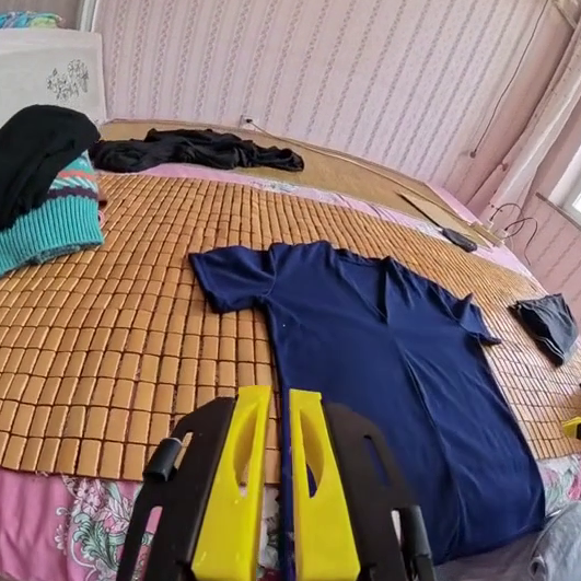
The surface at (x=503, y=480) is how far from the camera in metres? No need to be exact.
About 0.33m
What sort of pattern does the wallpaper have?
The pink wallpaper has a pattern of vertical stripes.
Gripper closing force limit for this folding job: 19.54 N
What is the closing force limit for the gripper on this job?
The gripper's closing force limit is 19.54 N.
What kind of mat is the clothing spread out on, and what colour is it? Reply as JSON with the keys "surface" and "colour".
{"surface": "mat made of small rectangular tiles", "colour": "tan brown"}
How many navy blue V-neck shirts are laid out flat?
Just one
